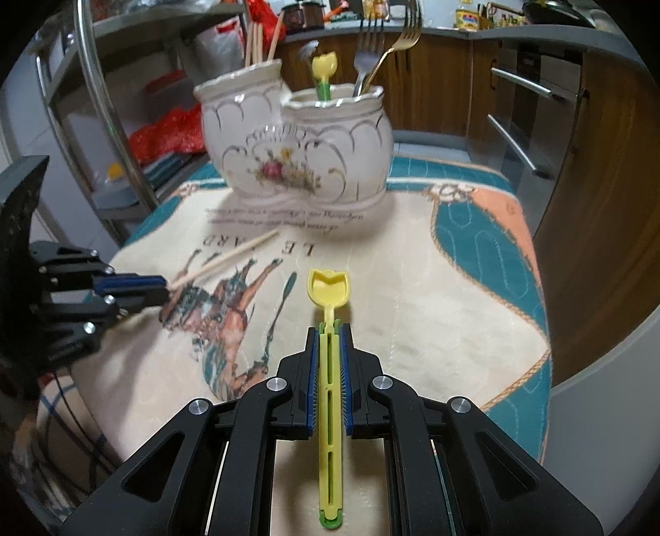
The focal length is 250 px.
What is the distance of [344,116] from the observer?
0.147m

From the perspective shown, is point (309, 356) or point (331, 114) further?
point (331, 114)

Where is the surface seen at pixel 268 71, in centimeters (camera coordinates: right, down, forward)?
(-4.9, -15.8, 14.8)

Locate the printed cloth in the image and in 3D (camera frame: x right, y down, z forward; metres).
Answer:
(454,263), at (0.087, -0.007, 0.163)

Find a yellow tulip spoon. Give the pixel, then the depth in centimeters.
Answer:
(328, 297), 14.1 centimeters

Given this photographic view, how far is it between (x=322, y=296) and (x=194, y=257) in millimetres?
135

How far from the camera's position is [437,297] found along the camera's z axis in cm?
14.9

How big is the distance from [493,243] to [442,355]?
106 millimetres

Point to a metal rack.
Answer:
[103, 102]

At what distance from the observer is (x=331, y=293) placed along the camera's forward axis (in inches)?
5.61

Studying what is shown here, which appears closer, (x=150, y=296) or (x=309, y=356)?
(x=309, y=356)

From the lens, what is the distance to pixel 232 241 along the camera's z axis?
0.210m

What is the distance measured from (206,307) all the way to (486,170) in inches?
12.43

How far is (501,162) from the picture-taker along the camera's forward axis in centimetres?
72.9

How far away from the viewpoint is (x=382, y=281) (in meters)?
0.163

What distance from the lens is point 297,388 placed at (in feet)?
0.268

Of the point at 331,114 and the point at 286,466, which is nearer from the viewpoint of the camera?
the point at 286,466

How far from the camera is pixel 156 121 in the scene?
1.910ft

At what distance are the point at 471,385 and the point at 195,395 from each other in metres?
0.156

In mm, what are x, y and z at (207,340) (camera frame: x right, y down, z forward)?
(-81, 44, 149)
